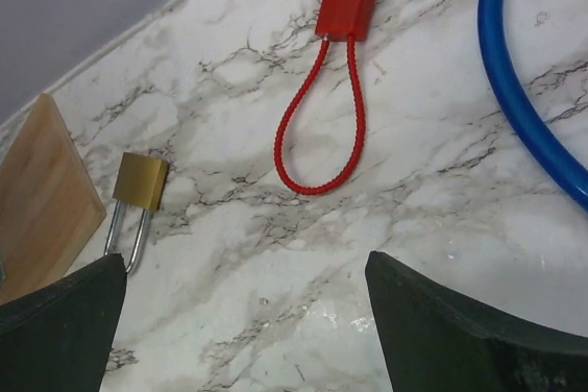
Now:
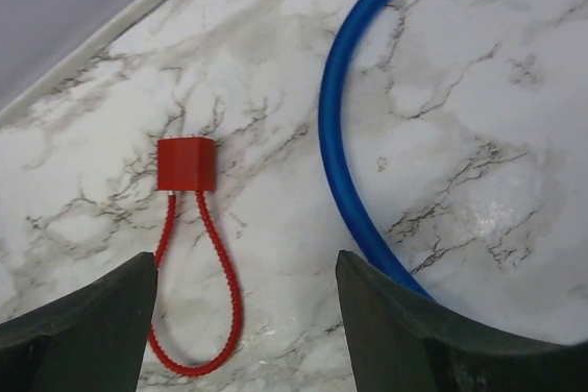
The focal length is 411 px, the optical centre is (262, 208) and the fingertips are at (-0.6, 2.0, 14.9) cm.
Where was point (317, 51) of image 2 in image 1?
out of view
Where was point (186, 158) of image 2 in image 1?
[347, 3]
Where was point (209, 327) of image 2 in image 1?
[329, 159]
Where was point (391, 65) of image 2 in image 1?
out of view
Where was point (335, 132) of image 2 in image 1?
out of view
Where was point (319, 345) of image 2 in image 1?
[428, 184]
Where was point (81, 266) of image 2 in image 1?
[233, 102]
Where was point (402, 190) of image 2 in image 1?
[557, 44]
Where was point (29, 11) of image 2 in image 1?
out of view
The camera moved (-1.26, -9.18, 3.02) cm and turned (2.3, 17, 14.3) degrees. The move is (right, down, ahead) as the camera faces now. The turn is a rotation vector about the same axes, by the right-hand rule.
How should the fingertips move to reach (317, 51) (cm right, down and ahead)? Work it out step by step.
In image 1: out of view, so can't triangulate
Depth by eye ≈ 23.4 cm
Right of the camera = (x - centre x) * depth / focal length = (317 - 262) * 23.4 / 411 = 3.1 cm
Down from the camera = (y - centre y) * depth / focal length = (51 - 208) * 23.4 / 411 = -8.9 cm
Offset = (right, down, depth) - fingertips = (3.1, -8.9, 23.4) - (-0.6, 2.0, 14.9) = (3.7, -10.9, 8.5) cm
Between the fingers? no
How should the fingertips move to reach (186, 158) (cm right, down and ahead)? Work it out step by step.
In image 1: (347, 3)
Lens distortion: small
Without the rotation = (347, 3) rotated by (-2.3, -17, -14.3) degrees = (174, 24)
Shift in y = 24 - 158 = -134 px
Pixels from centre = 24 - 208 = -184 px
Depth = (focal length * move down - pixels from centre * move ahead) / shift = (411 * (-9.18) - (-184) * 3.02) / (-134) = (-3772.98 - (-555.68)) / (-134) = -3217.3 / (-134) = 24.0 cm
Right of the camera = (x - centre x) * depth / focal length = (186 - 262) * 24.0 / 411 = -4.4 cm
Down from the camera = (y - centre y) * depth / focal length = (158 - 208) * 24.0 / 411 = -2.9 cm
Offset = (right, down, depth) - fingertips = (-4.4, -2.9, 24.0) - (-0.6, 2.0, 14.9) = (-3.8, -4.9, 9.1) cm
Between the fingers? no
